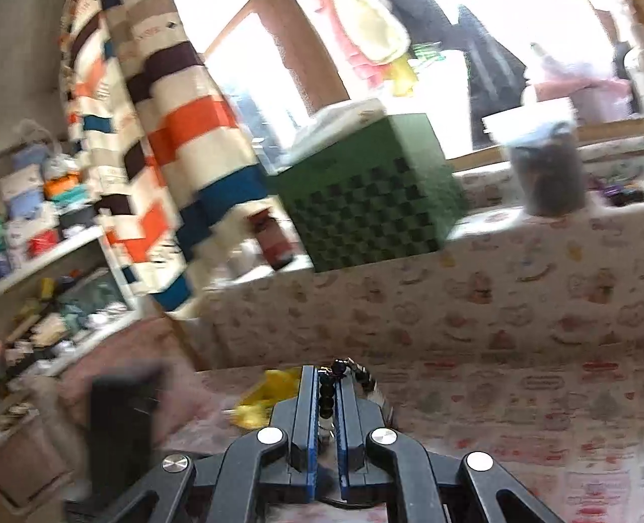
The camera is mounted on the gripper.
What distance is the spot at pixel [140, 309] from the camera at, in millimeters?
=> 1260 mm
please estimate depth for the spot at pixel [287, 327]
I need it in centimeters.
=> 51.9 cm
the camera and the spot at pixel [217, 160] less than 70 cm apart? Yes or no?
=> yes
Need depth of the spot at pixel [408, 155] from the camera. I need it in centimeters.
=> 25.1 cm
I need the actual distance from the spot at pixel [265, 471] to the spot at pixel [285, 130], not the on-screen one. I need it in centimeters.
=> 61.5 cm
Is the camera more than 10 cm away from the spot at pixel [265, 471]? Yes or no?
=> no
